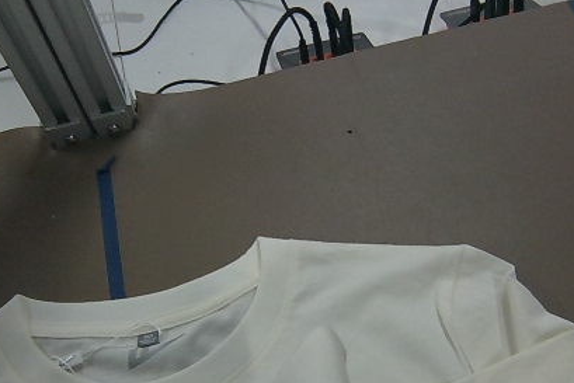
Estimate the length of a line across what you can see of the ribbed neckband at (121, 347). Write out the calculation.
Real size ≈ 17.3 cm
Edges: (13, 373), (282, 309)
Size in pixels = √((282 − 13)² + (373 − 309)²) = 277 px
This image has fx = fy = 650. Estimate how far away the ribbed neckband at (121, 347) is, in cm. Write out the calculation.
Depth = focal length × real size / size in pixels = 650 × 17.3 / 277 = 40.6 cm
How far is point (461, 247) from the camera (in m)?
0.43
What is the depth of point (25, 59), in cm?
43.2
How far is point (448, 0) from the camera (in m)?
0.68
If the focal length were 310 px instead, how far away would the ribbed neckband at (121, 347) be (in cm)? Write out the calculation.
Depth = focal length × real size / size in pixels = 310 × 17.3 / 277 = 19.4 cm
